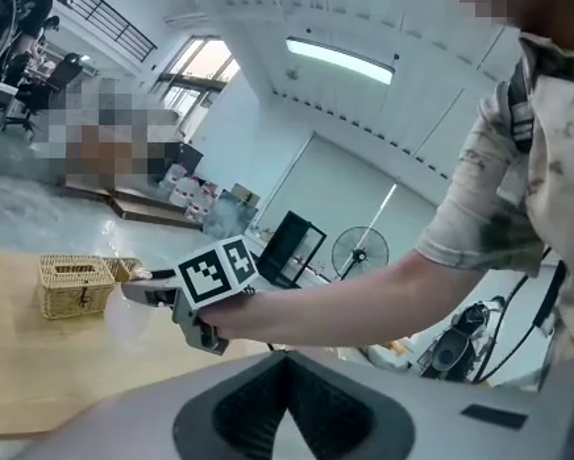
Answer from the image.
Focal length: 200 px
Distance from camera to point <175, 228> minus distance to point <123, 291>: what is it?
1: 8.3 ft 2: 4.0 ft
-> 1
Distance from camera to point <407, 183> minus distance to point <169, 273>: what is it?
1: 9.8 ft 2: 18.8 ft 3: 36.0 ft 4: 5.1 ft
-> 1
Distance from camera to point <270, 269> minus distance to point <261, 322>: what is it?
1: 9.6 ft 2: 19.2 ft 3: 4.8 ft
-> 1
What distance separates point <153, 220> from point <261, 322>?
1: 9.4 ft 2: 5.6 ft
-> 1
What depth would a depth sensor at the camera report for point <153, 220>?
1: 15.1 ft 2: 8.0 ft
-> 2
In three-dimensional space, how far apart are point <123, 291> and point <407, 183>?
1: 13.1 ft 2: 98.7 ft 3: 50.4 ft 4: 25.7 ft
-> 1
